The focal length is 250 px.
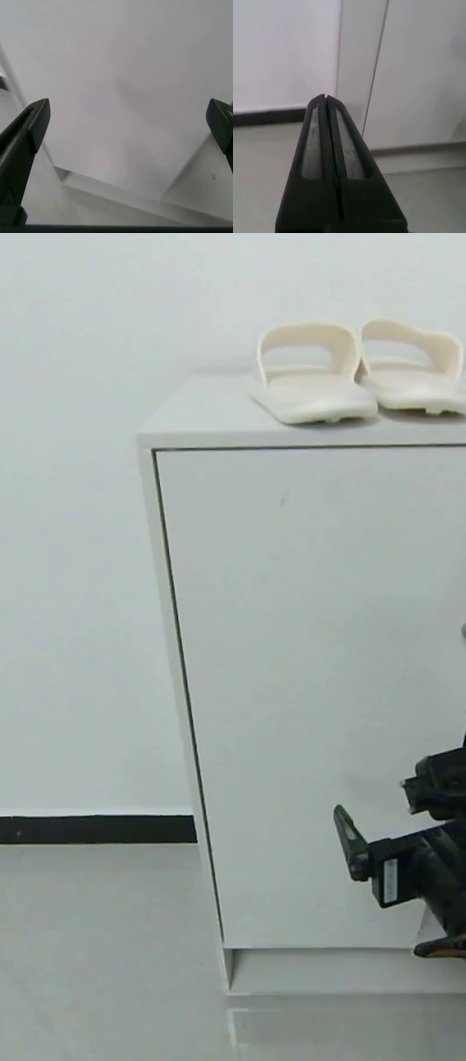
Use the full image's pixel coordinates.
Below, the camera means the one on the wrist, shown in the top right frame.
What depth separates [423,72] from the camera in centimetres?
45.4

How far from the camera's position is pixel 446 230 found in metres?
0.581

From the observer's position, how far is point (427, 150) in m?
0.699

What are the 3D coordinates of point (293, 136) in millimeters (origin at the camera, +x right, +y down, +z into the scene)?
(-161, 57, 693)

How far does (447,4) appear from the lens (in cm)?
38.6

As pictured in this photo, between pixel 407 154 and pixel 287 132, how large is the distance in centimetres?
33.2

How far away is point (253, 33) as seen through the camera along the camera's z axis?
1.771 ft

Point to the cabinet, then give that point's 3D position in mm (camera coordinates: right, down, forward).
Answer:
(427, 58), at (128, -97, 439)

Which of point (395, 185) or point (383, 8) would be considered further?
point (395, 185)

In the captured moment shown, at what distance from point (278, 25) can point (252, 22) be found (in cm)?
5.8

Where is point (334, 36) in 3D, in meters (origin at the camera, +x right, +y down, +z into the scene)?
(-0.037, -0.194, 0.598)

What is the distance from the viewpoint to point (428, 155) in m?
0.700

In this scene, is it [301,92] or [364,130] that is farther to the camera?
[301,92]

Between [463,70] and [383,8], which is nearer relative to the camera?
[383,8]

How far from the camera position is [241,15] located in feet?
1.674

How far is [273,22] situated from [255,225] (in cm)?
45.6

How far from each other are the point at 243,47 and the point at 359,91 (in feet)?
1.000

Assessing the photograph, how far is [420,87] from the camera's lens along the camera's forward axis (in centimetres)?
47.6
